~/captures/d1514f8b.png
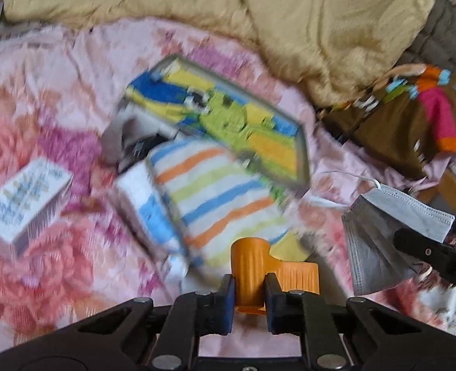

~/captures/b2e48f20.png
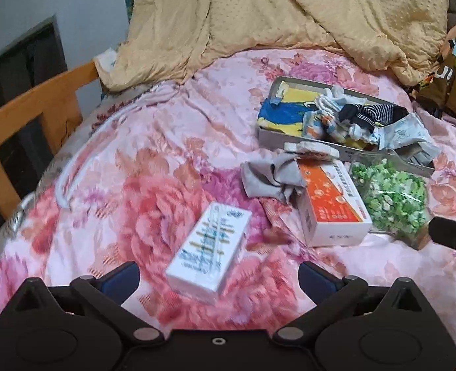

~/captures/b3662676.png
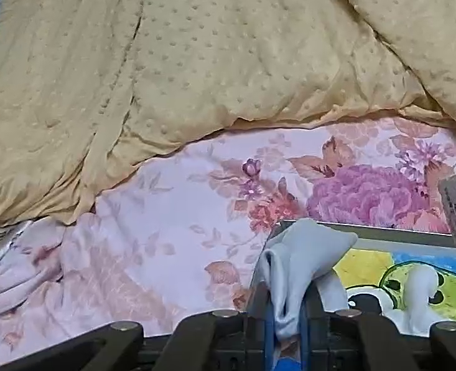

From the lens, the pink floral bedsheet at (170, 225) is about 49.2 centimetres away.
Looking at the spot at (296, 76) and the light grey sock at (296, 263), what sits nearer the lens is the light grey sock at (296, 263).
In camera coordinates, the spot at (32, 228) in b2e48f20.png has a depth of 19.8 centimetres.
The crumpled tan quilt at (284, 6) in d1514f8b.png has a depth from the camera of 76.4 centimetres.
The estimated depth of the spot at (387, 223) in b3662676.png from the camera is 46.6 centimetres.
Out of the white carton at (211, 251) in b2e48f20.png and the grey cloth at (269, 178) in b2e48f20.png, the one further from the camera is the grey cloth.
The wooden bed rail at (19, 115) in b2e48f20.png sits 31.3 centimetres from the camera.
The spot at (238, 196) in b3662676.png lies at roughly 50.8 centimetres from the camera.
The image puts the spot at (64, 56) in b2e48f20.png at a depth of 105.4 centimetres.
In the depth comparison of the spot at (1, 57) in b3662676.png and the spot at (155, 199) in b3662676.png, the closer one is the spot at (155, 199) in b3662676.png.
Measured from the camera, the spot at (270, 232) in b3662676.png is 46.2 centimetres away.
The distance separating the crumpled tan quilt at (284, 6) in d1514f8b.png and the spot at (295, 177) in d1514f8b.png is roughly 61.1 centimetres.
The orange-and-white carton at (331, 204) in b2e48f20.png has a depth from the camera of 27.7 centimetres.
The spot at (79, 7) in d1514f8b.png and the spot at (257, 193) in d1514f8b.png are 64.7 centimetres apart.
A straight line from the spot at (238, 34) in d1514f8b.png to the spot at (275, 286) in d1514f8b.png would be 70.7 centimetres long.
